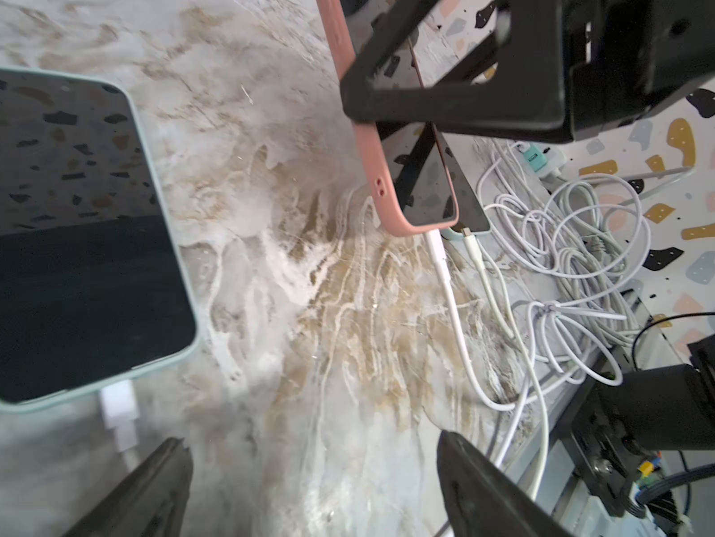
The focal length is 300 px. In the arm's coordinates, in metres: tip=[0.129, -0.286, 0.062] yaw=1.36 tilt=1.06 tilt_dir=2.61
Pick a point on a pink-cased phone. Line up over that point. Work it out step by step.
Pink-cased phone: pixel (368, 140)
Going straight down, the gripper lands at: (256, 450)
Offset right in the image: about 0.012 m
Offset up in the image: about 0.111 m
Image right, in the arm's axes = (cos(yaw), sin(yaw)) = (cos(1.36), sin(1.36)) = (0.209, 0.978)
Image up, in the arm's axes = (-sin(yaw), cos(yaw)) = (-0.978, 0.209)
Move = offset right * image right + offset up * image up = 0.012 * (0.209, 0.978) + 0.111 * (-0.978, 0.209) = (-0.106, 0.035) m
Goal = tip + move = (0.129, -0.286) + (-0.106, 0.035) = (0.023, -0.251) m
Distance to move = sqrt((-0.106)^2 + 0.035^2) = 0.112 m
Lined up before the move (within 0.02 m)? 0.112 >= 0.02, so no
